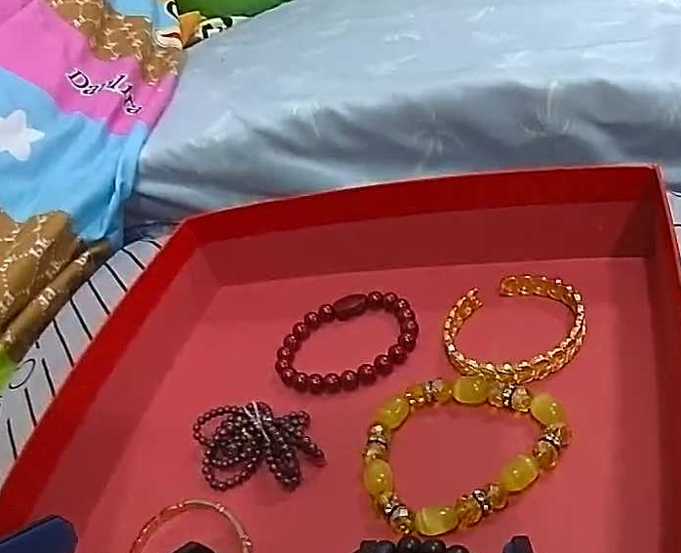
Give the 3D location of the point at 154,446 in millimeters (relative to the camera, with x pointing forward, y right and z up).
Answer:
(262, -87, -73)

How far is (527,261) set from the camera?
27.1 centimetres

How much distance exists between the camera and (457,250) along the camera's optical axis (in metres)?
0.28

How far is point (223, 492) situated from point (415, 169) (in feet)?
0.92

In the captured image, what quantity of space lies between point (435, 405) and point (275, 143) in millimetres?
293

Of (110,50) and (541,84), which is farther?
(110,50)

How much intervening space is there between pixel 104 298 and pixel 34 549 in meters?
0.24

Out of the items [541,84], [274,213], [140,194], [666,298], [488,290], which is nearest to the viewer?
[666,298]

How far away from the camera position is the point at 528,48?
0.43 meters

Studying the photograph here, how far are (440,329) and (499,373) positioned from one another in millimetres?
45

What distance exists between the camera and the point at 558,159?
0.39m

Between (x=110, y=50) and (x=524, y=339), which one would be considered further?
(x=110, y=50)

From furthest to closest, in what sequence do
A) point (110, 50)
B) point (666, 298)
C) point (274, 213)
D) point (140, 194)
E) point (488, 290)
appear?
1. point (110, 50)
2. point (140, 194)
3. point (274, 213)
4. point (488, 290)
5. point (666, 298)

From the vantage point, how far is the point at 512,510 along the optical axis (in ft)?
0.58

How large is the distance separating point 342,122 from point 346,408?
0.834ft

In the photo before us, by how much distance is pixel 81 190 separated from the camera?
48.5 cm

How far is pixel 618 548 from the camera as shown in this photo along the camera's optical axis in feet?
0.50

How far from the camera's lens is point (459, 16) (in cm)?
55.6

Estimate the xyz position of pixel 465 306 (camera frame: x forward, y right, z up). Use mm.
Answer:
(257, 54, -13)

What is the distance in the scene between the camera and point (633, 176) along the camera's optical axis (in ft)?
0.75

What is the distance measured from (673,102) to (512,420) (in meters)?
0.25

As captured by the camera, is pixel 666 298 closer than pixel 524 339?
Yes

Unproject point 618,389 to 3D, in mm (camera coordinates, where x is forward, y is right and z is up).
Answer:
(199, 100, -38)
